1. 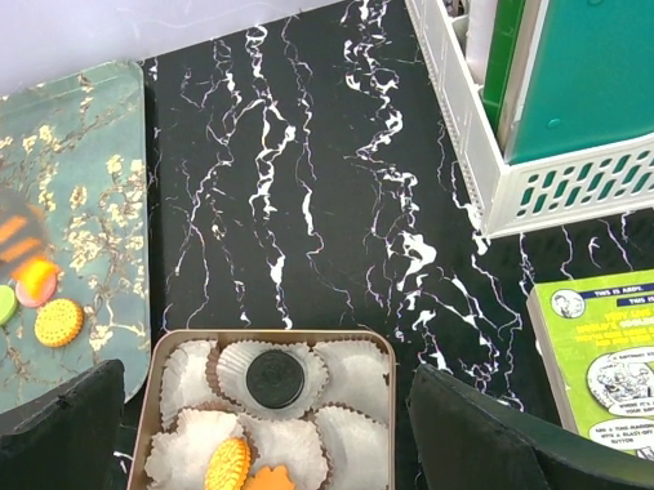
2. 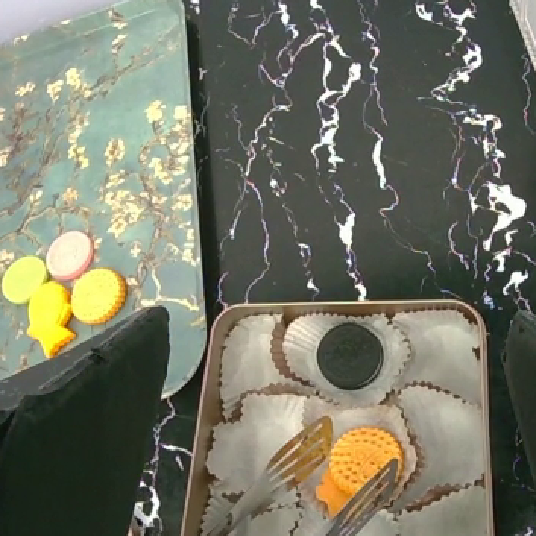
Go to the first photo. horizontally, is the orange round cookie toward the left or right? Left.
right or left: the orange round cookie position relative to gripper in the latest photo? Right.
